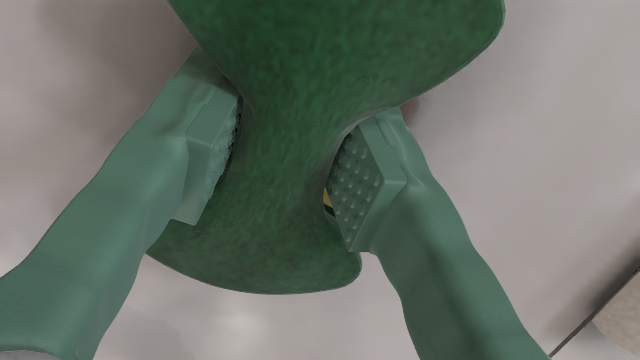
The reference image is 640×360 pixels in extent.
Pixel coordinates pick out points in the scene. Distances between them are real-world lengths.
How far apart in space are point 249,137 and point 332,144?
1.8cm

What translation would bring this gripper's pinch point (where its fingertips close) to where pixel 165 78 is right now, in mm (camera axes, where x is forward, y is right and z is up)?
(3, -32, 6)

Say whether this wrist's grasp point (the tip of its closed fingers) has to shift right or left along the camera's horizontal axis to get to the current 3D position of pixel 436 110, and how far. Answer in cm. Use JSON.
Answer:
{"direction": "right", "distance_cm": 4.1}

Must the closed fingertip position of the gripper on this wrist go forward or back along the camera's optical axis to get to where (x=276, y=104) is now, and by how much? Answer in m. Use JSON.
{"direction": "back", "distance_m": 0.031}

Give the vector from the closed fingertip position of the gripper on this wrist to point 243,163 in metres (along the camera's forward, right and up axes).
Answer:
(-0.018, -0.008, -0.017)

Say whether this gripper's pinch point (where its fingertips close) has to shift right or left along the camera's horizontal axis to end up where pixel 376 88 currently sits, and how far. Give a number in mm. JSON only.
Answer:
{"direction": "right", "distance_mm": 20}

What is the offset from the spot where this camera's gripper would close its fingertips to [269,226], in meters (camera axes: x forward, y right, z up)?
(-0.009, -0.004, -0.031)

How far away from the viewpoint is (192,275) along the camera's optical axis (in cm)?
13.9

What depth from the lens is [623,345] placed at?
0.659ft

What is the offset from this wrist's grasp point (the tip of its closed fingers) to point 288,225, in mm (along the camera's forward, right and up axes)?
(-8, 1, -31)

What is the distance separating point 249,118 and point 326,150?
0.018 metres

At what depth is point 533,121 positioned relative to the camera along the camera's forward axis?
0.499 feet

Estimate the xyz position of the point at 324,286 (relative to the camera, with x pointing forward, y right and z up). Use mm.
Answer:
(145, 1, -29)

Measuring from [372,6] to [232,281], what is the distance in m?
0.083

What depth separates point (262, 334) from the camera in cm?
21.4

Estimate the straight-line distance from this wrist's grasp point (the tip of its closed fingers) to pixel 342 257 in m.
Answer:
0.043

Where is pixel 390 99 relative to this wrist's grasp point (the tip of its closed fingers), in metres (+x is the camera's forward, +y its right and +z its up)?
(-0.027, 0.023, -0.004)

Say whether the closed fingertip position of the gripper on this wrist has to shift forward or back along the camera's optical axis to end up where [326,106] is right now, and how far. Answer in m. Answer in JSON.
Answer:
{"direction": "back", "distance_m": 0.030}

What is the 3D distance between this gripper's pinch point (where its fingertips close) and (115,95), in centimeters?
4.6

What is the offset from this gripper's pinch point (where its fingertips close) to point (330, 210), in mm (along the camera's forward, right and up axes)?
(2, 11, -28)
